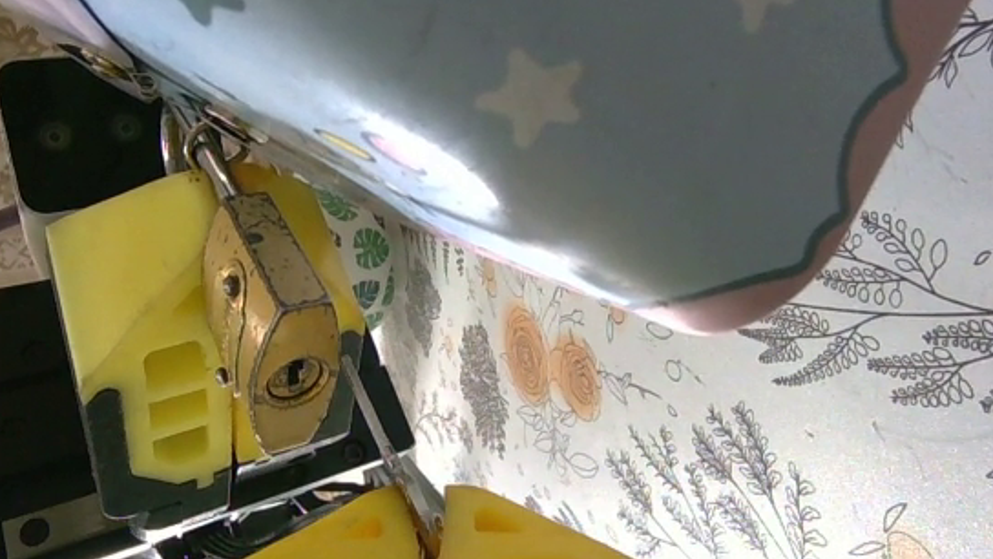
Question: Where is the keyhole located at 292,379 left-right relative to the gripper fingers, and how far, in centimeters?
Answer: left 1.8

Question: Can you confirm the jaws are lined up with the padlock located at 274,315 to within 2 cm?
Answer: no

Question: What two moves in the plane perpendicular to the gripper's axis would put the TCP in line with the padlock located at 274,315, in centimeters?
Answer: left 1.9 / up 2.6

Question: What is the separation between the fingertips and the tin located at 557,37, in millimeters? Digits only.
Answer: 70

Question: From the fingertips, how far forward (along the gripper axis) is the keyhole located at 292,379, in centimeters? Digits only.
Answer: 1.3

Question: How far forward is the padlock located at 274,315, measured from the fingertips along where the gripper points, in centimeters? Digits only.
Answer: 1.0

